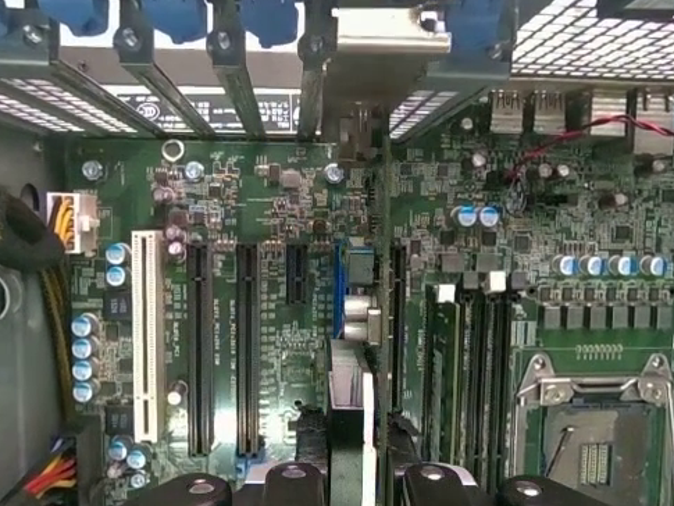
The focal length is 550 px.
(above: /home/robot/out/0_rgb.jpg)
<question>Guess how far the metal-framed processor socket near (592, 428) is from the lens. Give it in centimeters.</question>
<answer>24.6 centimeters</answer>
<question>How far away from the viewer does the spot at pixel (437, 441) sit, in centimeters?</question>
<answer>24.0 centimeters</answer>
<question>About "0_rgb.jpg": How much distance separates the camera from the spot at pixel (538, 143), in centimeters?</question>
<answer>23.7 centimeters</answer>
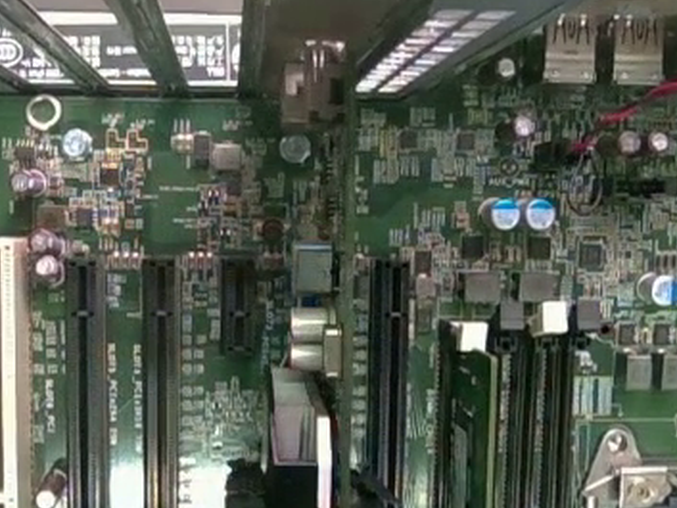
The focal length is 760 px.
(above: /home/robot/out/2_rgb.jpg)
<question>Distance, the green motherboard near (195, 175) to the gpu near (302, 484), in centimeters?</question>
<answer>9.9 centimeters</answer>
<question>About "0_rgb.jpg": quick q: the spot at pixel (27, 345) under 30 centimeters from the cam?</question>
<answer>Yes</answer>
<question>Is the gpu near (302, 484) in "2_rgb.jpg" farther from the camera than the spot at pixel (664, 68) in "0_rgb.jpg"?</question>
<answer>No</answer>
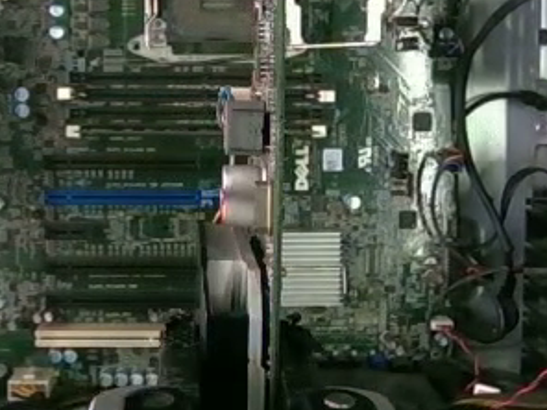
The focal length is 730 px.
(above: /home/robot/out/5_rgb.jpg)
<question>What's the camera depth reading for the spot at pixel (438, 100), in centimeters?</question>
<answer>43.5 centimeters</answer>
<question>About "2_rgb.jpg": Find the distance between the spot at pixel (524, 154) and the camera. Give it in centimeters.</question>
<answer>21.3 centimeters</answer>
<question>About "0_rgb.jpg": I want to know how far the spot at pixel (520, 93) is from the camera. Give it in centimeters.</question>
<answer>21.9 centimeters</answer>
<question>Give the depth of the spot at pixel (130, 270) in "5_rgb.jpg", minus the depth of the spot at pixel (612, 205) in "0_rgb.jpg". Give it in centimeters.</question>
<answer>19.5 centimeters</answer>
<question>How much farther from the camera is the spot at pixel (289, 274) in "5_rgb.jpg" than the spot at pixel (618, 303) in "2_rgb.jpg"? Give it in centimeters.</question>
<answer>21.9 centimeters</answer>
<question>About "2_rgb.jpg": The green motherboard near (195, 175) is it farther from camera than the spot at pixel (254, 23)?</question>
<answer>Yes</answer>
